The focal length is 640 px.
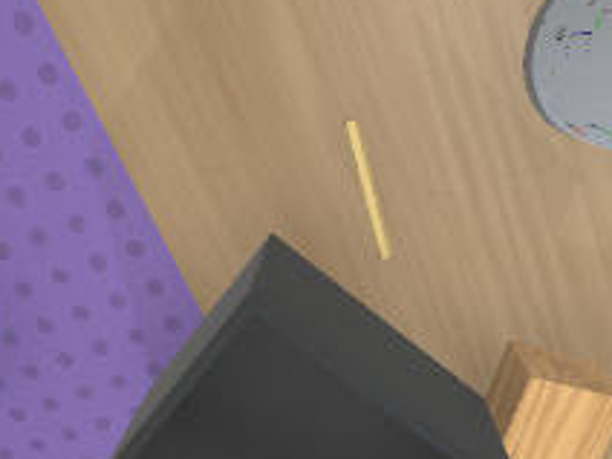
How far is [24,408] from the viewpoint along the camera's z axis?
341 millimetres

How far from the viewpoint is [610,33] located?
0.195 m

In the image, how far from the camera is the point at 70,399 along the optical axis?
338 millimetres

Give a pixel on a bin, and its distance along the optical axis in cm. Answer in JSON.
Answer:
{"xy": [316, 446], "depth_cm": 33.3}

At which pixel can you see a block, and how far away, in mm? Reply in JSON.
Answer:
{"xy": [555, 420], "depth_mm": 280}

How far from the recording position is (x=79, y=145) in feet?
1.003

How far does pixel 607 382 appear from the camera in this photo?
29.2 cm

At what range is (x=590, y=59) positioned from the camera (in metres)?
0.208
